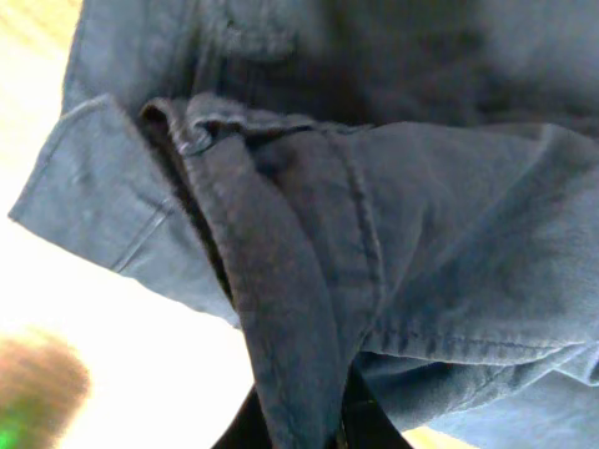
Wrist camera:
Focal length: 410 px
Depth to the point at (x=577, y=161), please. Report lengths in m. Answer: 0.164 m
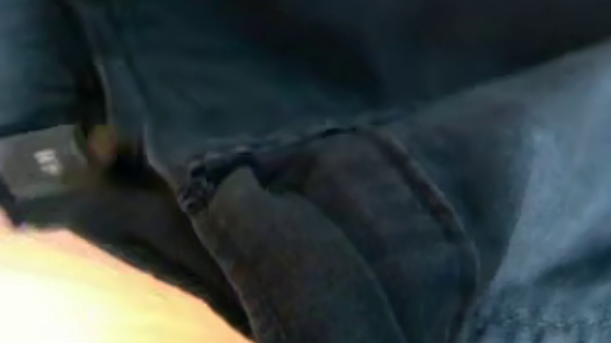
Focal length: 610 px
Depth to the point at (x=92, y=13), please. Report lengths in m. Answer: 0.252 m
